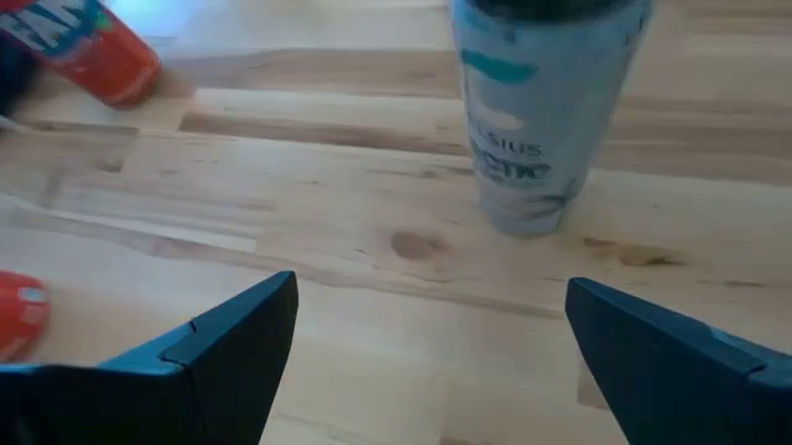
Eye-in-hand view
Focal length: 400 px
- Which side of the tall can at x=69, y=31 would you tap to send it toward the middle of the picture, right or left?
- Left.
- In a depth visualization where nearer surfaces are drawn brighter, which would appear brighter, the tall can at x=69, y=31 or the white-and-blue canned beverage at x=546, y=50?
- The white-and-blue canned beverage.
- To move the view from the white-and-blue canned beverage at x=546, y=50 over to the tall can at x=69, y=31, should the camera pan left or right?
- Left.
